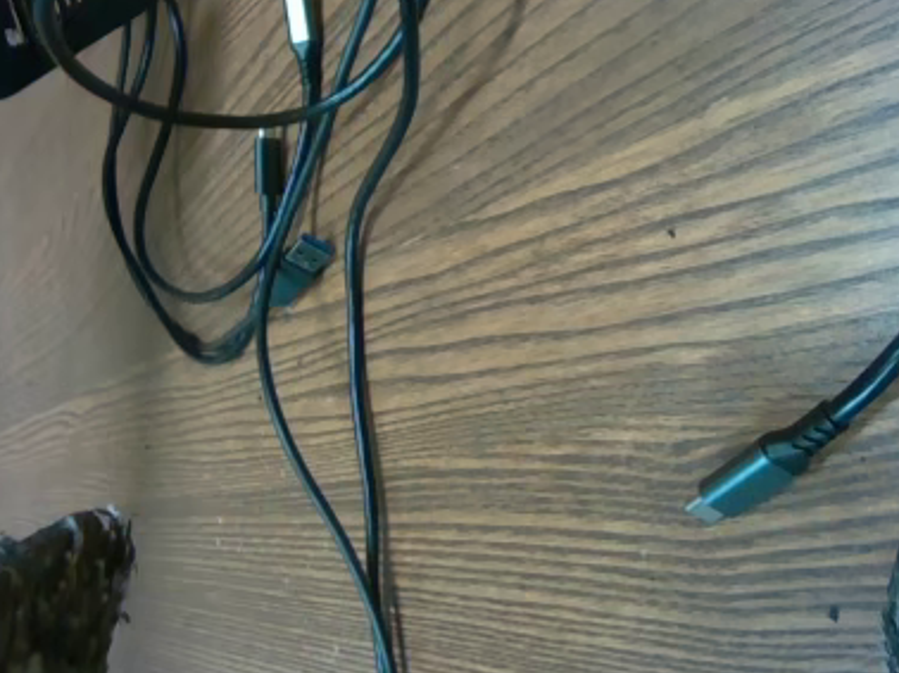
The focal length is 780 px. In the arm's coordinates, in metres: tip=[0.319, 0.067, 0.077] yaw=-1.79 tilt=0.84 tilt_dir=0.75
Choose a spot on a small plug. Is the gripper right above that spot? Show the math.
Small plug: pixel (759, 472)
Going straight down, the gripper lands at: (802, 450)
Offset right in the picture ≈ -0.009 m
Offset up in the picture ≈ -0.005 m
Picture right, in the arm's axes = (cos(yaw), sin(yaw)) = (cos(-1.79), sin(-1.79)) = (-0.217, -0.976)
Picture up, in the arm's axes = (-sin(yaw), cos(yaw)) = (0.976, -0.217)
Move = offset right × picture right + offset up × picture up = -0.009 × (-0.217, -0.976) + (-0.005) × (0.976, -0.217) = (-0.003, 0.010) m
Target = tip + move = (0.319, 0.067) + (-0.003, 0.010) = (0.316, 0.077) m
Distance to move = √((-0.003)² + 0.010²) = 0.010 m
Lined up (within 0.02 m)? 0.010 < 0.02, so yes
